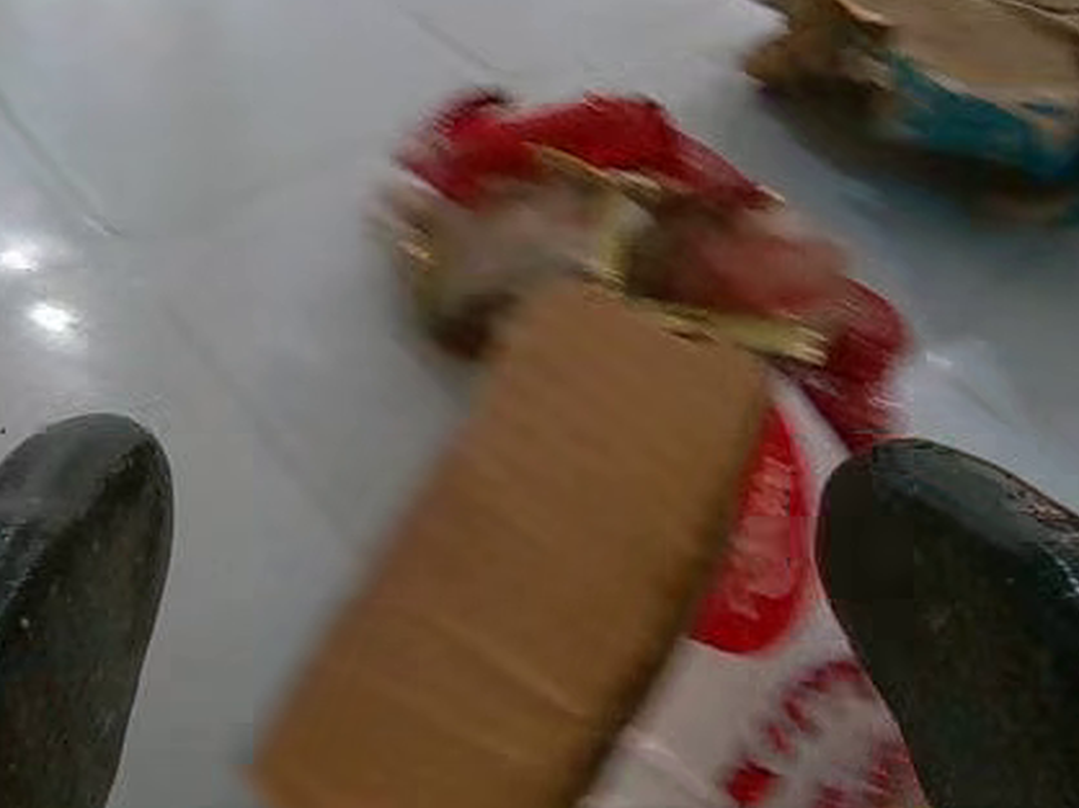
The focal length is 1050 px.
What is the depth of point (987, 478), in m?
0.085
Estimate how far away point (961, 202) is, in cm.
23.4
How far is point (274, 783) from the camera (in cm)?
11.1
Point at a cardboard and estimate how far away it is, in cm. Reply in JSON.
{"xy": [445, 734], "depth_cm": 11.4}
